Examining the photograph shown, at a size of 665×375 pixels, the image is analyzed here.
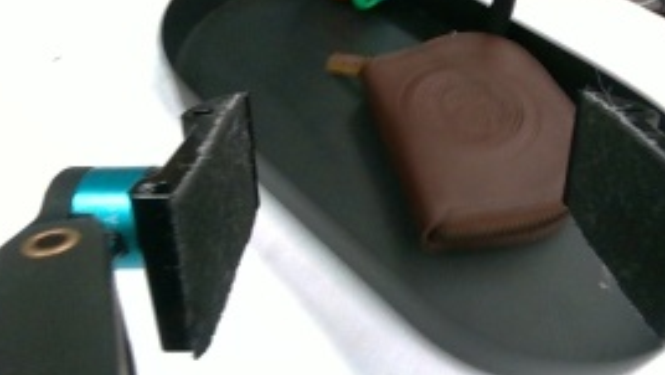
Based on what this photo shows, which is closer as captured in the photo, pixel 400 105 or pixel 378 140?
pixel 400 105

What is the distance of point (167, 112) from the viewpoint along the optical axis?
0.923 feet

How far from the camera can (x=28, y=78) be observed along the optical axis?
0.298 metres

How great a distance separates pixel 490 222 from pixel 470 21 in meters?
0.137

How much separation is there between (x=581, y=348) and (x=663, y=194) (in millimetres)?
141

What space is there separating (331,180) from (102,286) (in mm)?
190

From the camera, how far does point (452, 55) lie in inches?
10.22

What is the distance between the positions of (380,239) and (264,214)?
0.053 metres

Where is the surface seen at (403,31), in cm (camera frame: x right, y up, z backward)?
(4.2, 9.3, -31.5)

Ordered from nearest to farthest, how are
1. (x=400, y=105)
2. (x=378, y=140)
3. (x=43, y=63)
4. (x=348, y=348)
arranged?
1. (x=348, y=348)
2. (x=400, y=105)
3. (x=378, y=140)
4. (x=43, y=63)

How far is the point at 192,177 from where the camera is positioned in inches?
3.29

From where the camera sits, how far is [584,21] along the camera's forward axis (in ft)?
1.147

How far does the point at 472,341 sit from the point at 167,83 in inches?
8.17

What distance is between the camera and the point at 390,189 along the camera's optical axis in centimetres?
24.9

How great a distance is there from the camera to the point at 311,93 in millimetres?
287

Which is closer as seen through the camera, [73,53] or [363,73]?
[363,73]

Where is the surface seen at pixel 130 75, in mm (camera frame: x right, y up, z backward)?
(-110, 61, -299)

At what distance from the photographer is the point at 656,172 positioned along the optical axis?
8.3cm

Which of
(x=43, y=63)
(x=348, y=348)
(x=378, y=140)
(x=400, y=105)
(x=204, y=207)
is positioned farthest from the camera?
(x=43, y=63)

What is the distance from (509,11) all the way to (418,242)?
0.125 metres

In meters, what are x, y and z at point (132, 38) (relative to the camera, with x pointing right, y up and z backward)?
(-0.115, 0.087, -0.316)

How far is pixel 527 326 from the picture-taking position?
0.208m
